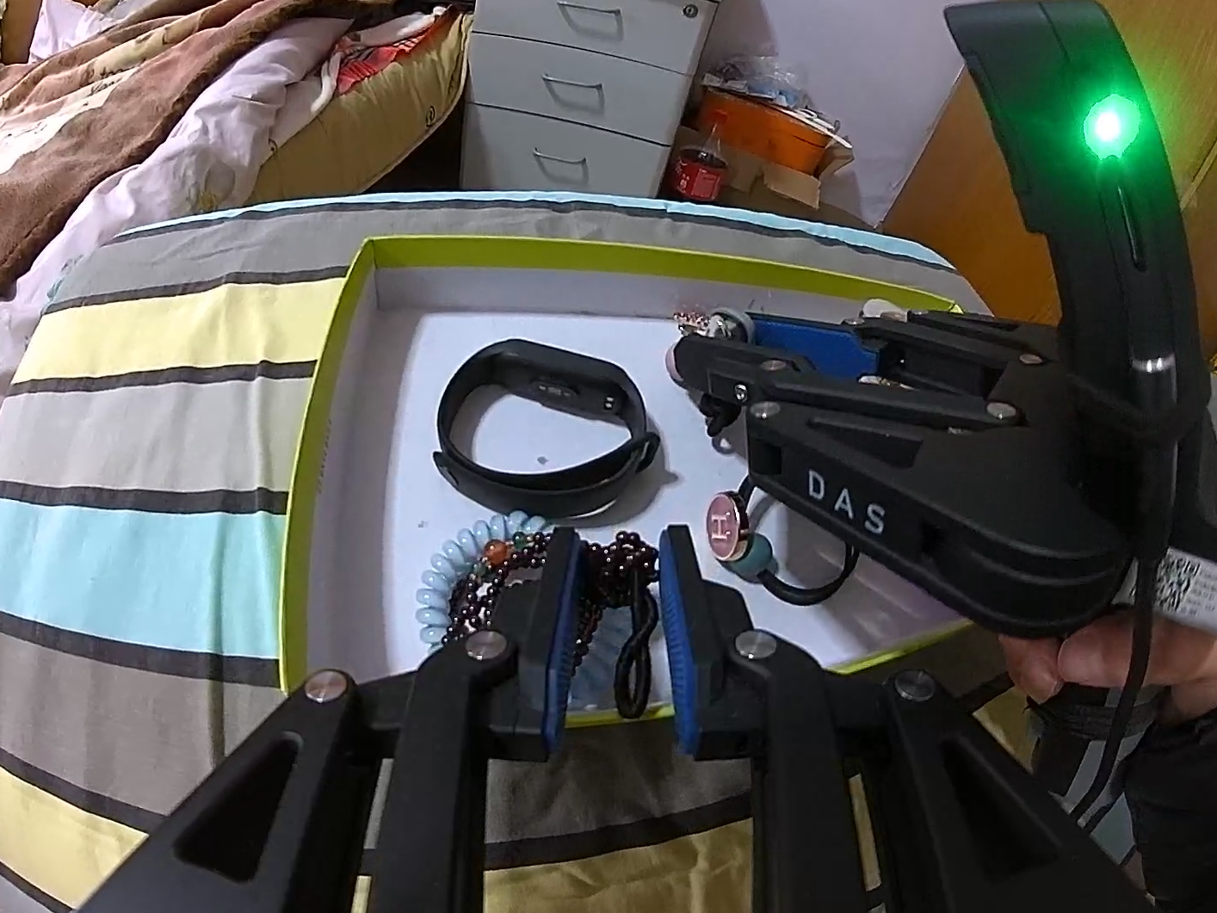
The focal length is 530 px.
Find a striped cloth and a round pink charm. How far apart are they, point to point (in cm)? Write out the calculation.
Striped cloth: at (182, 386), depth ≈ 14.7 cm
Round pink charm: at (727, 534), depth ≈ 14.9 cm
Difference across the image ≈ 19.7 cm
Depth difference = 14.9 − 14.7 = 0.2 cm
Total distance = √(difference across the image² + depth difference²) = √(19.7² + 0.2²) = 19.7 cm
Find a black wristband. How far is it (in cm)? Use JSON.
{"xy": [560, 379], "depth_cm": 16.7}
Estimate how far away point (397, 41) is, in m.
0.644
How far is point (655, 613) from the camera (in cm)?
11.3
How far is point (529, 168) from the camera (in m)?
0.916
